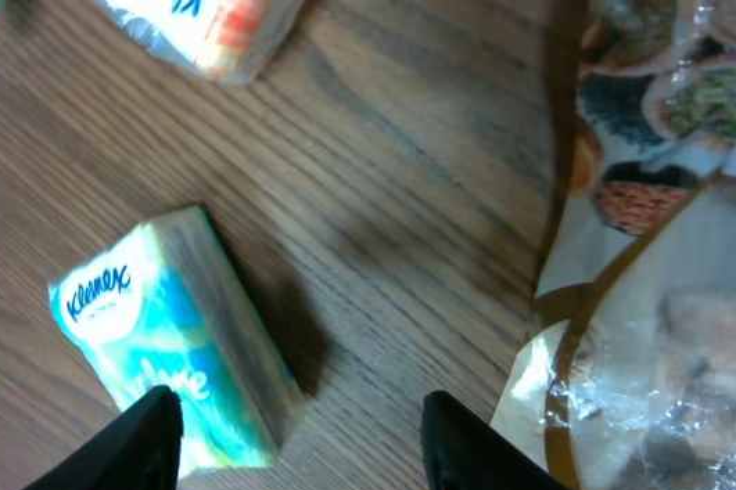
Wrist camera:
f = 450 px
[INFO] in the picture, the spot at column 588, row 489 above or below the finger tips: below
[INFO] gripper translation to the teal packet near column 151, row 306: left: 4.2 cm; up: 0.8 cm; forward: 2.8 cm
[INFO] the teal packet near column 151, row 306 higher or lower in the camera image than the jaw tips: higher
